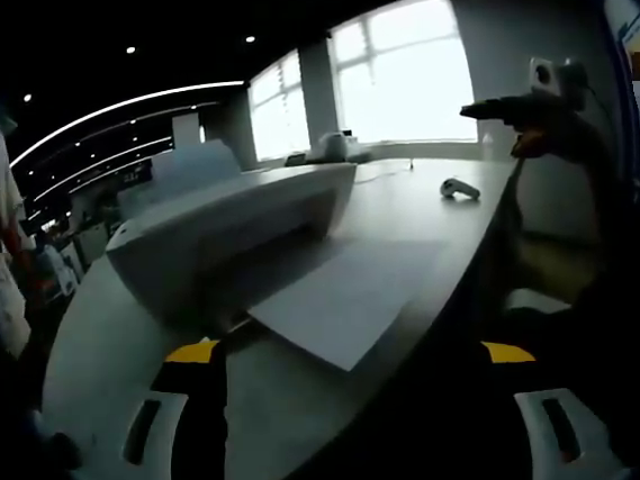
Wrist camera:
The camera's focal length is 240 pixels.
distance from camera to the surface at (244, 262)?

16.0 inches.

depth check: the white printer located at (223, 229) vs the surface at (355, 35), which is farther

The surface at (355, 35).

I want to know how far the surface at (397, 265) is from the white printer located at (223, 229).

8.7 inches.

What's the z-distance of the surface at (371, 87) from the camera?

78.2 inches.

Can you estimate how far the surface at (322, 372) is from the surface at (355, 35)?

111.3 inches.

Compute the depth of the surface at (381, 204) in camera coordinates.

25.0 inches.

